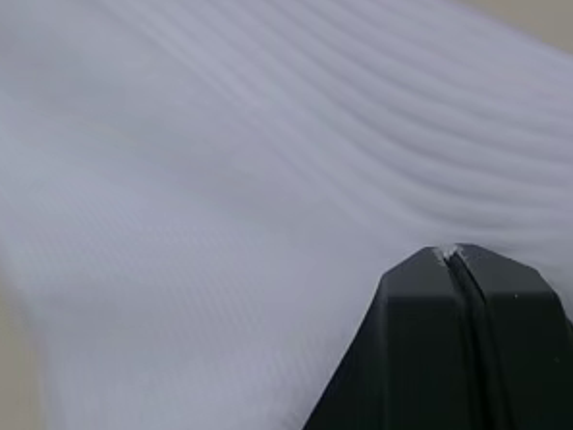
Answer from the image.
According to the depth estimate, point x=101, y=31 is five inches from the camera.
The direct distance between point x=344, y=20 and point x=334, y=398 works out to three inches.
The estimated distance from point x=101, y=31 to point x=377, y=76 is two inches.
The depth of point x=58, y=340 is four inches.
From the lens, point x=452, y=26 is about five inches away.
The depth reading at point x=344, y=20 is five inches.
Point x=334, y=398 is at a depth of three inches.
